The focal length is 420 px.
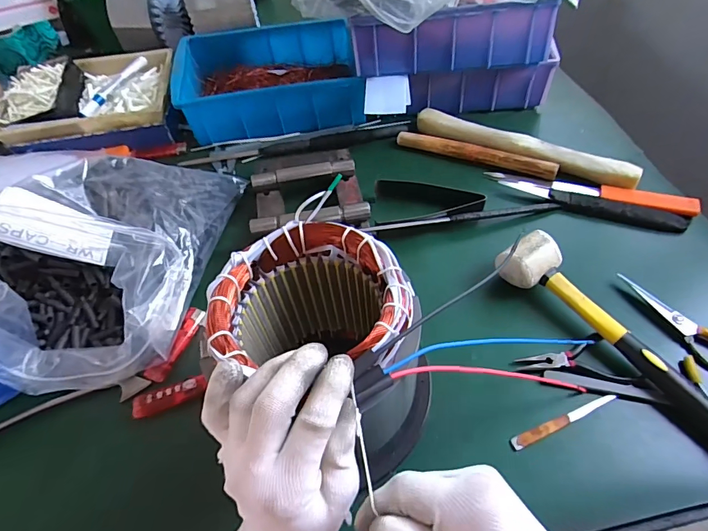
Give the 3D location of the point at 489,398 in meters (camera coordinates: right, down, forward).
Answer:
(0.131, 0.128, 0.398)

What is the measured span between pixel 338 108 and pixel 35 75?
48.1 cm

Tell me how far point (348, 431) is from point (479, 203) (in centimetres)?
38.8

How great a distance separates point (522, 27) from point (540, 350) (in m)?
0.44

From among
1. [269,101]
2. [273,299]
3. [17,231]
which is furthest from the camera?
[269,101]

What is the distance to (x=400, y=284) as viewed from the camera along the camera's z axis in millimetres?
292

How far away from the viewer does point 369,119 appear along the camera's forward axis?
2.339 feet

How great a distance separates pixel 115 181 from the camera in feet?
1.72

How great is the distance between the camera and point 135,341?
0.43 meters

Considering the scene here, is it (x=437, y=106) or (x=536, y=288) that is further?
(x=437, y=106)

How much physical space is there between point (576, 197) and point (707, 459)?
0.33 metres

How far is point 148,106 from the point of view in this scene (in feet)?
2.27

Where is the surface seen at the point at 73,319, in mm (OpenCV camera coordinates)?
(-306, 59, 497)

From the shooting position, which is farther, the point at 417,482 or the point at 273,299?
the point at 273,299

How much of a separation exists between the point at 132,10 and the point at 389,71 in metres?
0.51

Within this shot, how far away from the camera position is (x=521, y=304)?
472 mm

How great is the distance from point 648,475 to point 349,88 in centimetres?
61.5

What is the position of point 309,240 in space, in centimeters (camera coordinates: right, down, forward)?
(-3.3, -1.9, 33.2)

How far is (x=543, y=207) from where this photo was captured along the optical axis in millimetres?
545

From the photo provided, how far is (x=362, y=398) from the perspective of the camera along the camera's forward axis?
0.25 metres

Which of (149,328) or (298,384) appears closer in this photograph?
(298,384)

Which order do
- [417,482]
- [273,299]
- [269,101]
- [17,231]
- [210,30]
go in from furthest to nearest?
[210,30]
[269,101]
[17,231]
[273,299]
[417,482]

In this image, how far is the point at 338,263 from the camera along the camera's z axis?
34.2cm
